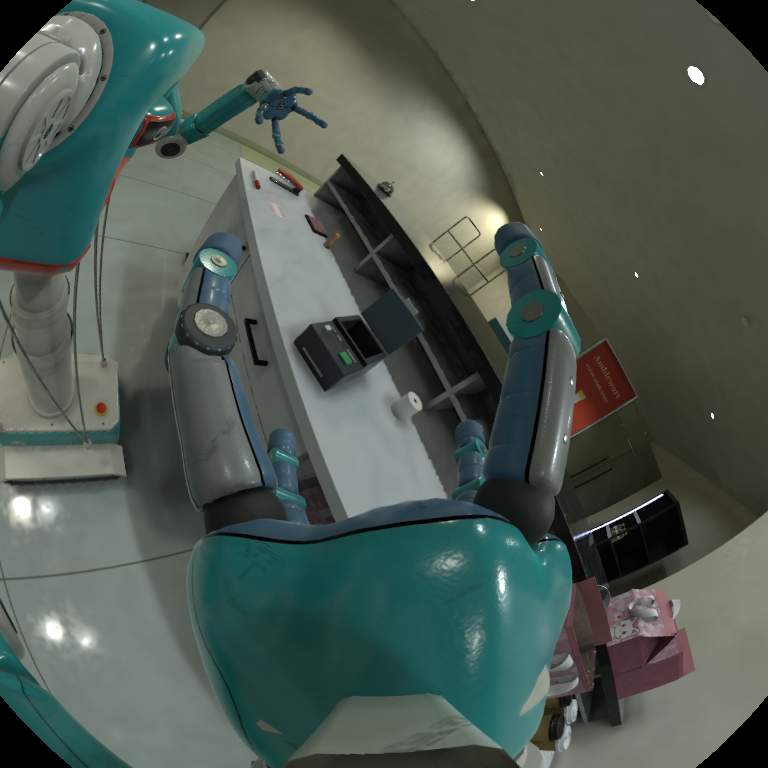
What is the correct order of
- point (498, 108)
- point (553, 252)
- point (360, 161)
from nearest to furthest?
point (498, 108)
point (360, 161)
point (553, 252)

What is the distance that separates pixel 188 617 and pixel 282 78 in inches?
199.74

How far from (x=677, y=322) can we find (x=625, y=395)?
1.231 meters

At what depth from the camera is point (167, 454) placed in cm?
90.5

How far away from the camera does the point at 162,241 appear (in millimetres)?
1308

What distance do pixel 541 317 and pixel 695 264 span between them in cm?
328.0

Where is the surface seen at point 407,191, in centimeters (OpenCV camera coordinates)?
(46.6, -381.8, 505.4)

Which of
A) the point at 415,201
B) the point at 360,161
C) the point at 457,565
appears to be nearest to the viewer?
the point at 457,565

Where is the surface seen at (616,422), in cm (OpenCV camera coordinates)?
(313.9, 52.0, 314.9)

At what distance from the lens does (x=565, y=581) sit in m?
0.042

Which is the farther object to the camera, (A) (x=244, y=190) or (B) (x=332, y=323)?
(A) (x=244, y=190)

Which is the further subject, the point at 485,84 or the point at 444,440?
the point at 485,84

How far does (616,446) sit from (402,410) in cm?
403.0

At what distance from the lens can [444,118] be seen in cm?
362.8

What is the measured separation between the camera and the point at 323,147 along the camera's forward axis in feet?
11.688

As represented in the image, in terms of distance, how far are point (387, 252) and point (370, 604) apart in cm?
105.9

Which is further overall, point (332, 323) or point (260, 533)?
point (332, 323)

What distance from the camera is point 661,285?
2.326 metres

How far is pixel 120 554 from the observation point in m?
0.577

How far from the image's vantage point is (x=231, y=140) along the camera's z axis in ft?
9.016

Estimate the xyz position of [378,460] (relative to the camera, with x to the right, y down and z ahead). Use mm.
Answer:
(-11, 152, 578)

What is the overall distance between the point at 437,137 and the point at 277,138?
540.7 centimetres

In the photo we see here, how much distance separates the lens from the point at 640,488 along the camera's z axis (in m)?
2.849
